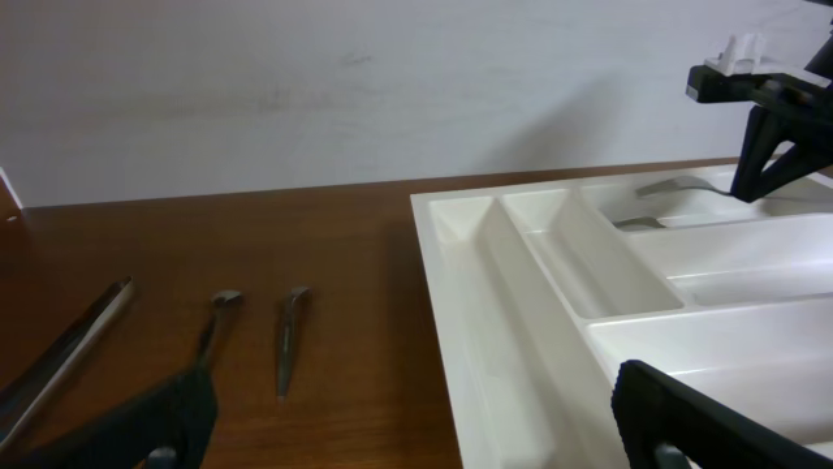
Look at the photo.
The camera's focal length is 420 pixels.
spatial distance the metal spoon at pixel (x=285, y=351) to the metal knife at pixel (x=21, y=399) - 7 in
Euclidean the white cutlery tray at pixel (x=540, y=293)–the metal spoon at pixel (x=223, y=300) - 11 in
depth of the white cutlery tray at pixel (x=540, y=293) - 13 in
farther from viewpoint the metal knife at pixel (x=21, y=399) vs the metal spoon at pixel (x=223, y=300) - The metal spoon
